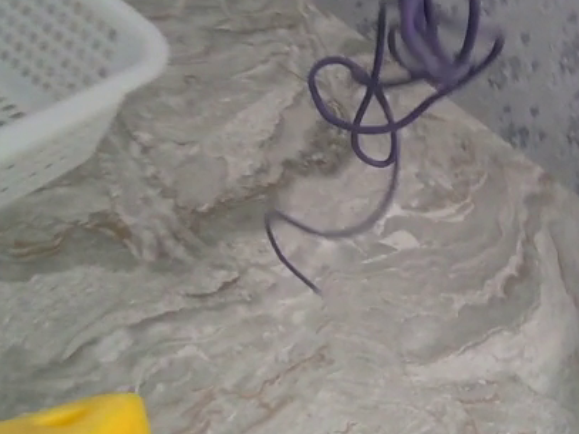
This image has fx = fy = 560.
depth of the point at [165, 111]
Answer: 47.6 cm
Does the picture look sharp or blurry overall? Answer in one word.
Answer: Blurry
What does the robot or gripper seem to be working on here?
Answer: Possibly handling a purple cord
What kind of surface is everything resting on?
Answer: A marble-patterned surface
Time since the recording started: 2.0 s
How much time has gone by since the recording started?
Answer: 2.0 seconds
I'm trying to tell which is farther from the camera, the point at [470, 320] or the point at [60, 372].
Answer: The point at [470, 320]
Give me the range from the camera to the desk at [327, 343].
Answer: 38.0 cm
